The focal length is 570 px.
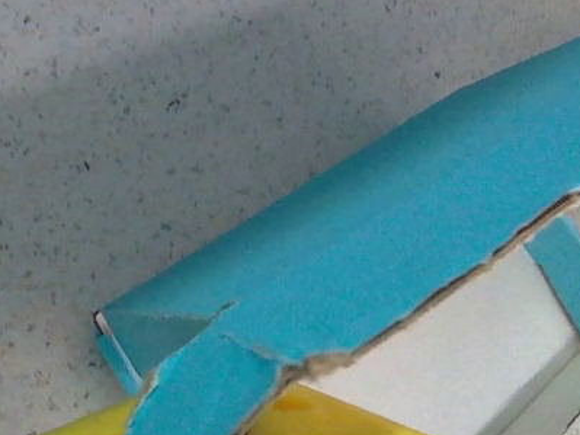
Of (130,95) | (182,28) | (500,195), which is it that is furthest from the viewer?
(182,28)

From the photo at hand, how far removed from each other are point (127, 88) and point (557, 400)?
0.25 m

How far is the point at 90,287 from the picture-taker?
21.9cm

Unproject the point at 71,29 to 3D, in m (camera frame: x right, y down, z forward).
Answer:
(-0.103, -0.089, 0.254)

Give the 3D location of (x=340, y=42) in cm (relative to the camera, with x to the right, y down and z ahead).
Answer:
(2.8, -9.7, 31.5)

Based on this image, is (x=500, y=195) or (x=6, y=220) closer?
(x=500, y=195)

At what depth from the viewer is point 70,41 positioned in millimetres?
252

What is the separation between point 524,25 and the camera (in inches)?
14.98

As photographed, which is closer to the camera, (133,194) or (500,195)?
(500,195)

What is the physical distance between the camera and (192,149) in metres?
0.26

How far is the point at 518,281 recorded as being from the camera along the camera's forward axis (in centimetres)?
29.8

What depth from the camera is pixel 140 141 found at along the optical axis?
0.814 ft

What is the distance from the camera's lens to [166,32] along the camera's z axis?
0.898 feet

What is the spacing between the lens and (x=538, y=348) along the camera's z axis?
11.37 inches

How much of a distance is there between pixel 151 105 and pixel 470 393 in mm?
195

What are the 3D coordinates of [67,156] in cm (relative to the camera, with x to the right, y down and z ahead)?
(-9.5, -2.6, 23.3)

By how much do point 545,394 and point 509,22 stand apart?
0.757 ft

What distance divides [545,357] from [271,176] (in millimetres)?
159

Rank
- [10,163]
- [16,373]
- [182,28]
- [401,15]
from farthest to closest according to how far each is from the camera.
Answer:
[401,15] → [182,28] → [10,163] → [16,373]

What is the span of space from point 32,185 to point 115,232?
0.04m

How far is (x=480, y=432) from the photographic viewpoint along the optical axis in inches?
10.28

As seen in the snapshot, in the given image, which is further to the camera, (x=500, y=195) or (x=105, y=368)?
(x=105, y=368)

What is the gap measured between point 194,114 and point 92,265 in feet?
0.28
